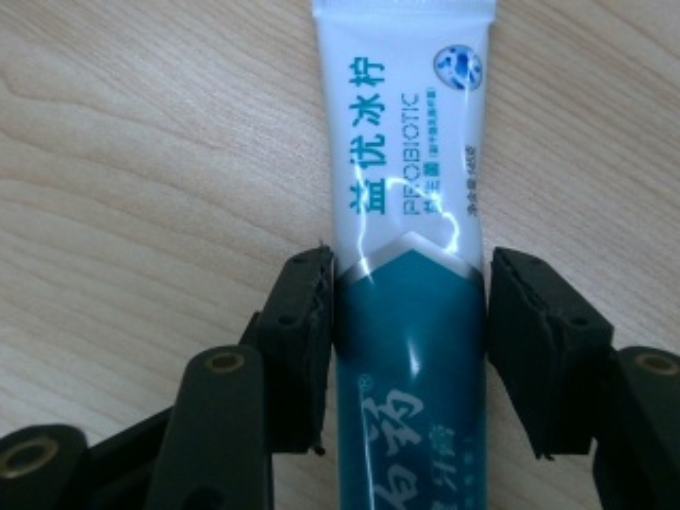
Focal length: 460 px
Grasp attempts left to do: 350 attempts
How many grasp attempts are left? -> There are 350 attempts left.
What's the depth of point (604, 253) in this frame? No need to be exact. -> about 11 cm
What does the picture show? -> A white and teal toothpaste tube with Chinese lettering sits between two black gripper jaws over a pale wood-grain surface.
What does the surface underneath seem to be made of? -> Light wood or wood-look laminate
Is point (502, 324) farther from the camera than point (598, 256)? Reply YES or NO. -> NO
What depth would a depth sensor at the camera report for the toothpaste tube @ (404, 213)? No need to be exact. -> about 10 cm
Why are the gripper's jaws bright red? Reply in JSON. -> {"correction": "The gripper's jaws are black, not bright red."}
